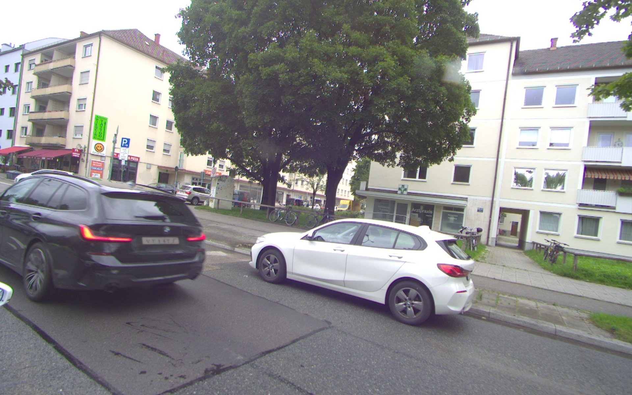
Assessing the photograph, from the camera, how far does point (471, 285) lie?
5252 millimetres

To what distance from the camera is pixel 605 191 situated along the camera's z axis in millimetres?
21664

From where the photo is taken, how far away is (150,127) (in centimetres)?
3751

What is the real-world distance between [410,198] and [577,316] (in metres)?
21.3

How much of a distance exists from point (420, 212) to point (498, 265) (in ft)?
66.5

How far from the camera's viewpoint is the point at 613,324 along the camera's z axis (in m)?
5.81

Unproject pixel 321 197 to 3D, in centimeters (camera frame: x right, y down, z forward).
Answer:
(100, -182, 7241)

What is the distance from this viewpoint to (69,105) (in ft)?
125

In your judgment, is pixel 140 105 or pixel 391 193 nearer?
pixel 391 193

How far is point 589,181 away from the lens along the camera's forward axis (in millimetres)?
23174

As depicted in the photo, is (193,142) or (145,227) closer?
(145,227)

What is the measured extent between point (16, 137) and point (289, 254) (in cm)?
5312

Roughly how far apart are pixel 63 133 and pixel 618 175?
5308cm

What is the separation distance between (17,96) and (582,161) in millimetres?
61411

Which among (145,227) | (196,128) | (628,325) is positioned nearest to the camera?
(145,227)

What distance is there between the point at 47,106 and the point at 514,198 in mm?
48267

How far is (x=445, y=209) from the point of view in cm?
2663

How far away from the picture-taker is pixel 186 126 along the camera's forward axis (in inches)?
717

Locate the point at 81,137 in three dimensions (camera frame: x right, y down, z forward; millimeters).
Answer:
(-24313, -6790, 33431)

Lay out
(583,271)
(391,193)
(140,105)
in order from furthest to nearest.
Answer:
(140,105), (391,193), (583,271)

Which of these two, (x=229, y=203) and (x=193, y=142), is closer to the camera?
(x=229, y=203)

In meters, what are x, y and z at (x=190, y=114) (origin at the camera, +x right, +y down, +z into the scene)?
(-6.41, -4.48, 16.38)

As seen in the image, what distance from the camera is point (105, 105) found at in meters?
33.2
